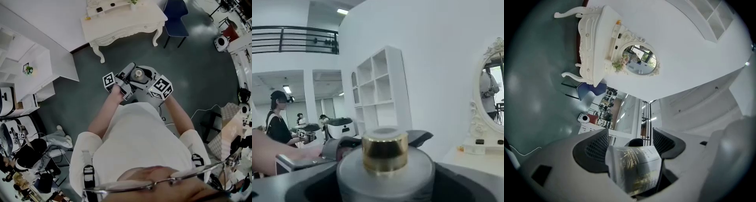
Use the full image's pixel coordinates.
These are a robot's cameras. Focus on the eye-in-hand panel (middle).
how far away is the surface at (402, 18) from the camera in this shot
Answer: Relative to the camera, the surface at (402, 18) sits at a depth of 1.33m.
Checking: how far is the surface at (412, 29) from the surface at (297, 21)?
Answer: A string stretched from the surface at (412, 29) to the surface at (297, 21) would measure 3.67m.
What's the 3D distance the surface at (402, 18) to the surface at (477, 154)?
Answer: Measured point to point, the surface at (402, 18) and the surface at (477, 154) are 1.72m apart.
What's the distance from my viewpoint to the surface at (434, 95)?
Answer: The scene depth at the surface at (434, 95) is 1.11m.
